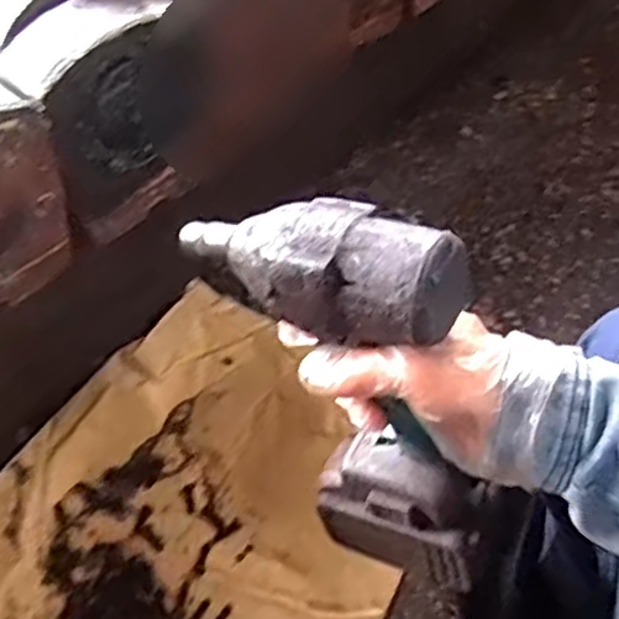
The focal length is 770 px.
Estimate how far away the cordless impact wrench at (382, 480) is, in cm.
44.8
